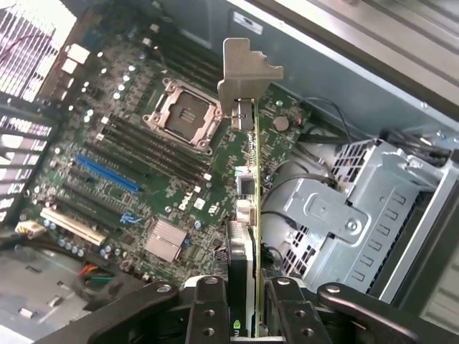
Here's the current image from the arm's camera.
### Compute the depth of the CPU socket in camera coordinates. Answer in millimetres.
373

### Do you know how wide the CPU socket is? Answer in millimetres.
85

### Estimate the distance from the camera to the motherboard. Answer in millimetres.
366

